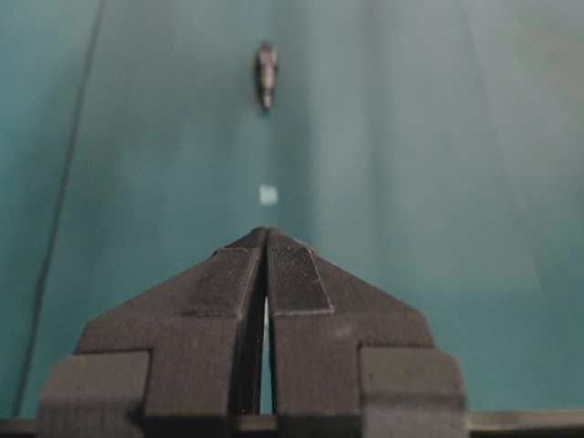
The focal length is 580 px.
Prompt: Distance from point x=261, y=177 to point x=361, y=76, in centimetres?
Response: 13

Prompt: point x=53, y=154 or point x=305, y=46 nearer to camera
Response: point x=53, y=154

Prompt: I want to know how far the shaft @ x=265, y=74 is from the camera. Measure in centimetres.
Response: 47

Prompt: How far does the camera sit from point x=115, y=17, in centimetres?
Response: 51

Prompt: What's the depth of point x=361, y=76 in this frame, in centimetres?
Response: 49

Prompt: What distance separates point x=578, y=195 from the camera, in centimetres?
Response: 43

